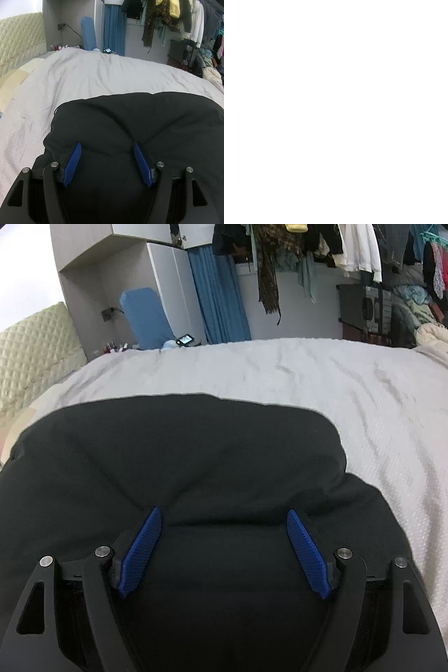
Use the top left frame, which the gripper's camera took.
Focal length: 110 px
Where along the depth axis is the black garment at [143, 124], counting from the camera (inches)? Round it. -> 5 in
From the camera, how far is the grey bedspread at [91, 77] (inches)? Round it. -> 18 in
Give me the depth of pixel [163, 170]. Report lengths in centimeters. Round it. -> 6 cm
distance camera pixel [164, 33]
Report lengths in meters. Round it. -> 1.14 m
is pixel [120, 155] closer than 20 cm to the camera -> Yes
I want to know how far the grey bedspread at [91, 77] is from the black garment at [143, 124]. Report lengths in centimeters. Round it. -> 40 cm
